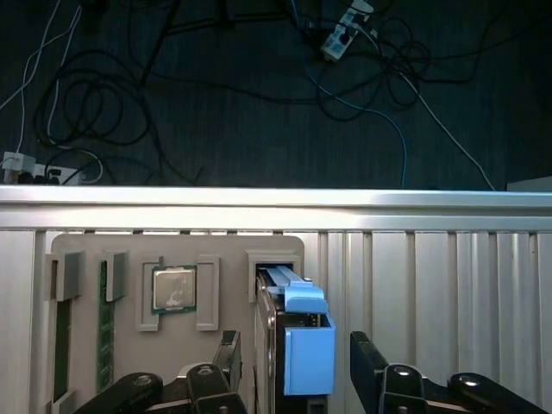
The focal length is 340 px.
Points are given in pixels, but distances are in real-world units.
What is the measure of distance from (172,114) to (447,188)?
0.964m

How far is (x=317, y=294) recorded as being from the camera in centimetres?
13.4

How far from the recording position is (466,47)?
119.4cm

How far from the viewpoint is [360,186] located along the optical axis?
3.783 ft

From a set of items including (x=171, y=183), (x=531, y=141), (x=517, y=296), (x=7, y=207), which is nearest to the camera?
(x=7, y=207)

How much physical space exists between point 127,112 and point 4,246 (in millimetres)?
952

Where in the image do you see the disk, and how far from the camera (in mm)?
(310, 363), 135 mm

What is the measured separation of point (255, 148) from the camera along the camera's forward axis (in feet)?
3.731

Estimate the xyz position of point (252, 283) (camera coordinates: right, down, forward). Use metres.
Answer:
(-0.018, 0.052, 0.249)

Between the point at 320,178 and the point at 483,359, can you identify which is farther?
the point at 320,178

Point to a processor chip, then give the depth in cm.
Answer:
(175, 287), 27.2 cm

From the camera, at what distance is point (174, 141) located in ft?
3.680

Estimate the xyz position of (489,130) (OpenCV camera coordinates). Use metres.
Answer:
(0.751, -0.285, 1.190)

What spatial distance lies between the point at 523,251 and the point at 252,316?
0.254m

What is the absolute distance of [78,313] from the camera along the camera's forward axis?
0.896ft

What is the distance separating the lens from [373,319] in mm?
297

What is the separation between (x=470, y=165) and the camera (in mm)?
1180

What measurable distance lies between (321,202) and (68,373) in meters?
0.249

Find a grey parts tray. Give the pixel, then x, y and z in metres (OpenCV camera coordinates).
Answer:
(232, 251), at (-0.036, 0.033, 0.284)

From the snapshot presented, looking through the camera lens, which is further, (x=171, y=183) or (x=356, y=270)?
(x=171, y=183)
